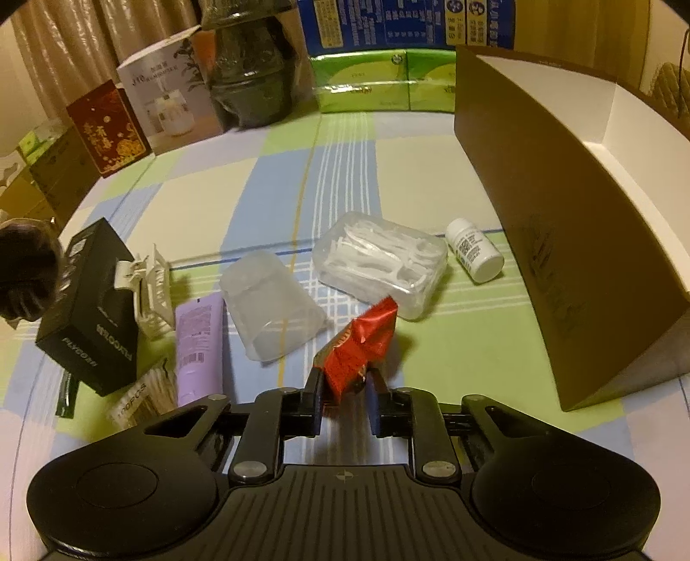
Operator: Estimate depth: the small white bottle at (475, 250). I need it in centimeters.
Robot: 20.8 cm.
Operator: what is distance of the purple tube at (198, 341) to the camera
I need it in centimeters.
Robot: 19.8 cm.
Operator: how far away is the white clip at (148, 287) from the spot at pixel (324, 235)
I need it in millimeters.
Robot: 144 mm.
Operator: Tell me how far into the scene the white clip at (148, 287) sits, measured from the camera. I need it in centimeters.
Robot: 22.0 cm.
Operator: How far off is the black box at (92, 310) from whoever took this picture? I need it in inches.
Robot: 6.9 in.
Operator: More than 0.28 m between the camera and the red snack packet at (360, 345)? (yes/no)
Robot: No.
